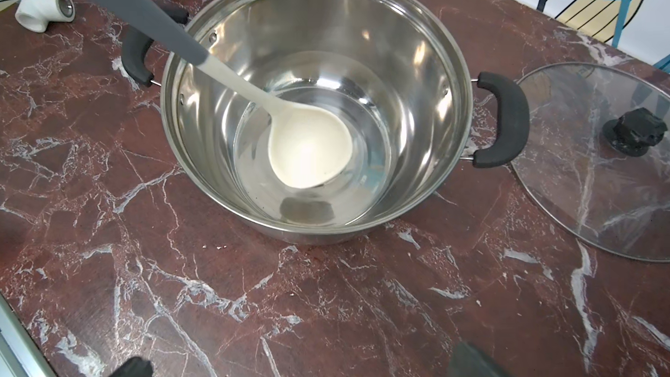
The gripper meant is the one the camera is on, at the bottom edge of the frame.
Input: Quick sanity check: is the spoon near (309, 142) closer than 10 cm to the end effector tips?
Output: No
Input: Identify whether the pot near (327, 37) is left or right of the gripper in the image.
Output: right
Input: How much does the wrist need to advance for the fingertips to be even with the pot? I need it in centimetres. Digits only.
Output: 32.1
